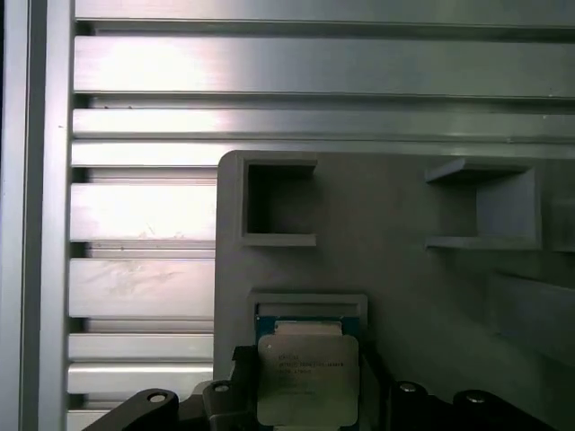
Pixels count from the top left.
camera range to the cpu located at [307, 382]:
5.8 inches
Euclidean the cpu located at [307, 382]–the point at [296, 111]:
5.3 inches
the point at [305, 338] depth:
5.9 inches
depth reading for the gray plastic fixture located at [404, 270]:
7.2 inches
